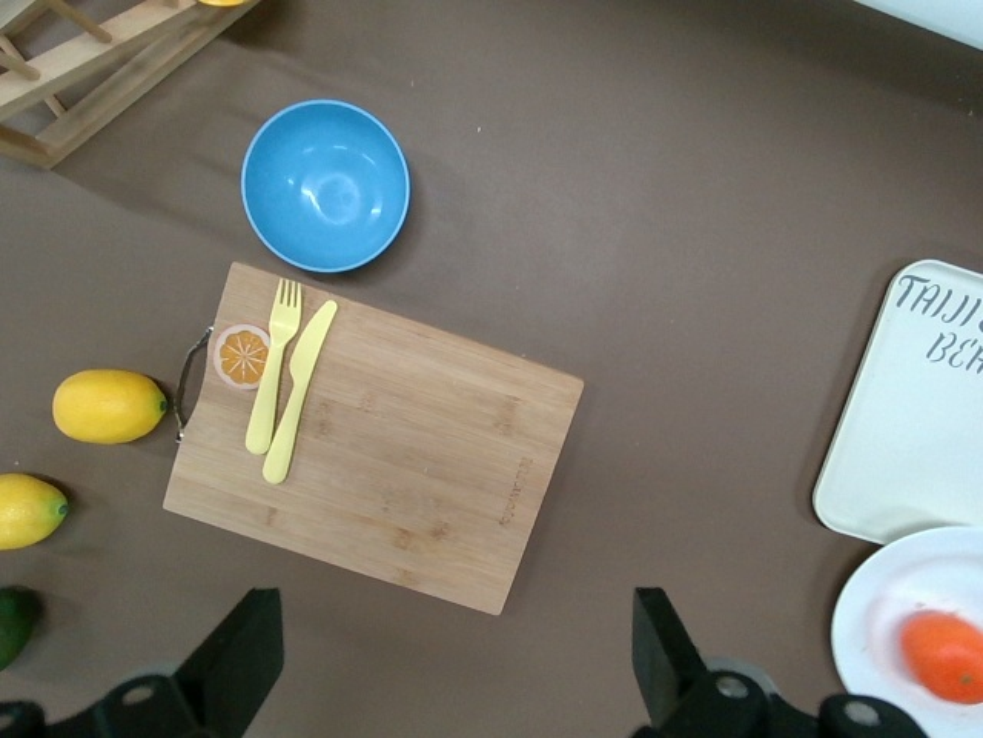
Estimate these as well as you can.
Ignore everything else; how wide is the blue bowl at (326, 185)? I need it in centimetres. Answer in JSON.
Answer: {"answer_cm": 13.4}
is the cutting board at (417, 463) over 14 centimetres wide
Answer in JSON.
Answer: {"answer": true}
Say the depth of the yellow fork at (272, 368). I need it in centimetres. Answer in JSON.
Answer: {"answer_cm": 52.7}
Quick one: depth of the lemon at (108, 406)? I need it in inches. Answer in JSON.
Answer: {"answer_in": 19.5}
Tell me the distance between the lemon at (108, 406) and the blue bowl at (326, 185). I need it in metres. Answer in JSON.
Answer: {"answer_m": 0.262}
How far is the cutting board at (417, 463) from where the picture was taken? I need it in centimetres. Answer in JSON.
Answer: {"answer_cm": 54.6}
